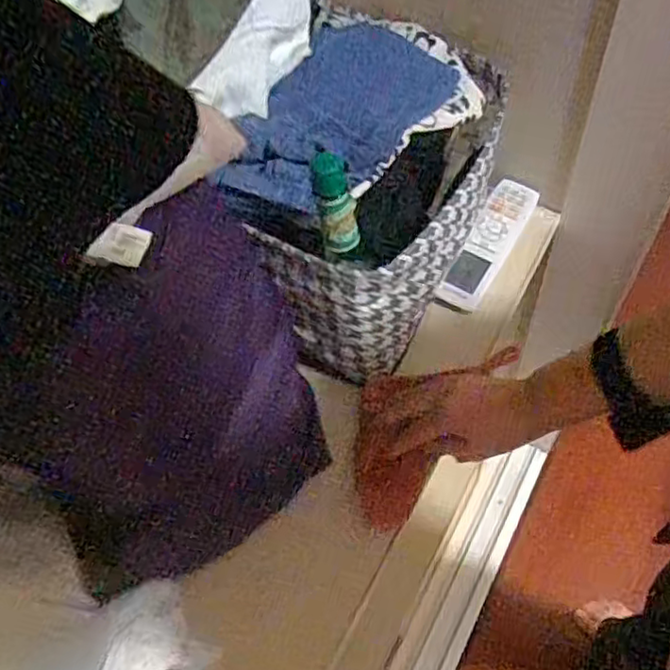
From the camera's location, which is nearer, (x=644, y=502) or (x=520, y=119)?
(x=520, y=119)

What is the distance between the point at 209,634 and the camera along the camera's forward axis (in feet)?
1.676

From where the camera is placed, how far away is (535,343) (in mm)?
780

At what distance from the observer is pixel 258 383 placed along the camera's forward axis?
551 mm

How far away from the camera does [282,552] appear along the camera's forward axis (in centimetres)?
54.3

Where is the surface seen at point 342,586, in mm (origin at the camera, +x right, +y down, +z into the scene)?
(8, 213, 534)

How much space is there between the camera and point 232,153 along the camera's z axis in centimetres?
43.7

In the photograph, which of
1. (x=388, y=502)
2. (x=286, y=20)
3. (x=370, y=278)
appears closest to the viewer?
(x=370, y=278)

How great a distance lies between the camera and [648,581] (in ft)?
3.633

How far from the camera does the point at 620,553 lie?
1.129 m

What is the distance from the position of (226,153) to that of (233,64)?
0.664 feet

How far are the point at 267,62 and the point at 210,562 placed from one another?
0.434m

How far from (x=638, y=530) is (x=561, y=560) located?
156 millimetres

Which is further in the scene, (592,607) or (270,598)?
(592,607)

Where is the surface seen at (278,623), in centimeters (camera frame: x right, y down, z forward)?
(-4.3, 23.5, 52.1)

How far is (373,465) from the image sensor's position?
0.556 meters

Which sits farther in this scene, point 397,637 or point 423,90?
point 397,637

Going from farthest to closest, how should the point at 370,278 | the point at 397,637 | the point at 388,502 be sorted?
the point at 397,637
the point at 388,502
the point at 370,278

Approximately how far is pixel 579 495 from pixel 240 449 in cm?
82.9

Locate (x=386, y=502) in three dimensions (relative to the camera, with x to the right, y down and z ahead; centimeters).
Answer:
(4.7, 14.7, 55.3)

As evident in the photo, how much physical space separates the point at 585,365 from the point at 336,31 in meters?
0.405

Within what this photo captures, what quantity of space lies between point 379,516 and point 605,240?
15.73 inches

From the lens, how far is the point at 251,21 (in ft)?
1.916
